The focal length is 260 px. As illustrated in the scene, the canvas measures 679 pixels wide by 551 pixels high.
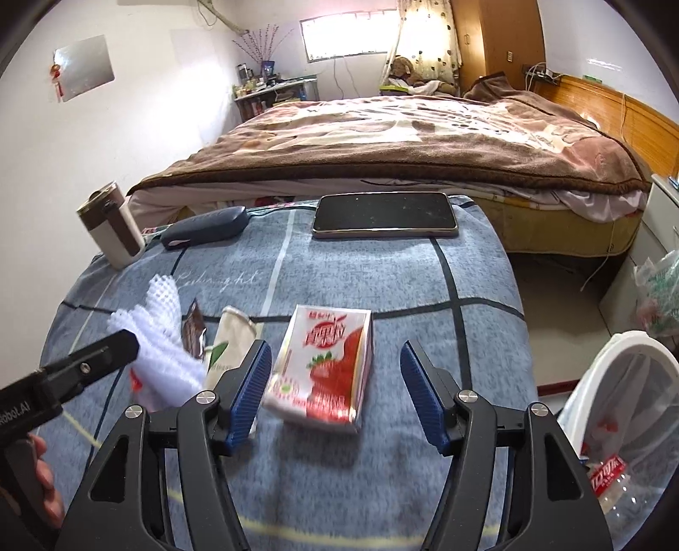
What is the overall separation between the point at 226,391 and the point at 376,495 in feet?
0.345

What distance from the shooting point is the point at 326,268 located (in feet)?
0.790

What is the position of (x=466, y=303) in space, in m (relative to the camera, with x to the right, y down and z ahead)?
(0.098, 0.016, 0.175)

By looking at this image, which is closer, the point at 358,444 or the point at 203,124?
the point at 358,444

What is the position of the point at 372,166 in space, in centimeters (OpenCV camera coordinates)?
(8.9, -25.9, 54.5)

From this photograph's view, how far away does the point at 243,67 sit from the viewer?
1.836 metres

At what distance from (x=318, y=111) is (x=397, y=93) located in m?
1.068

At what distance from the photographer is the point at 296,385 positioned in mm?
134

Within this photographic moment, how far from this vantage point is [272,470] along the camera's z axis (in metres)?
0.126

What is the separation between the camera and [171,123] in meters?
1.287

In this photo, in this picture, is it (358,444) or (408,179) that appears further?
(408,179)

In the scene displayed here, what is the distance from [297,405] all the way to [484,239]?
9.25 inches

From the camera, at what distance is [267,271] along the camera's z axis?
25.4cm

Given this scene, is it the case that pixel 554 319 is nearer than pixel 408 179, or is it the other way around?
pixel 408 179

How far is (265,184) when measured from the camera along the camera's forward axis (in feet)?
1.939

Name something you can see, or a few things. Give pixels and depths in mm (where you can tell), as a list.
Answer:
- clear liner [623,382]
- red label [610,479]
- brown blanket [424,140]
- small dark brown wrapper [195,331]: 206 mm
- dark navy oblong case [206,231]: 309 mm

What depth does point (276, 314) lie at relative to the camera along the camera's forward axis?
0.705ft

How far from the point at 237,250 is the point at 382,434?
24.6 cm
